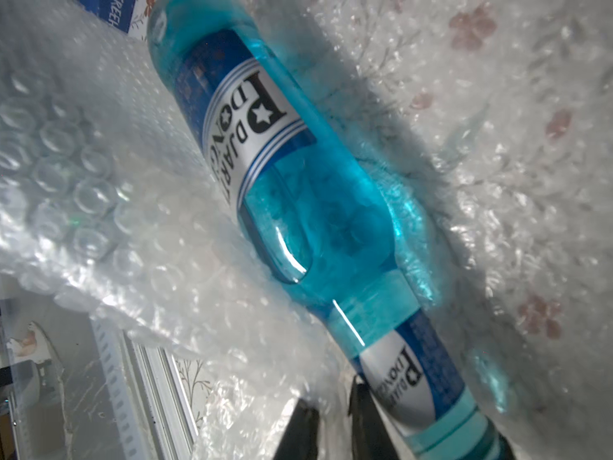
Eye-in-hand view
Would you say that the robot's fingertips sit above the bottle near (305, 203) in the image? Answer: nope
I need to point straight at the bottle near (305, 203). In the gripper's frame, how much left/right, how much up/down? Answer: 11 mm to the left and 59 mm up
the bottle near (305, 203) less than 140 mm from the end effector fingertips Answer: yep
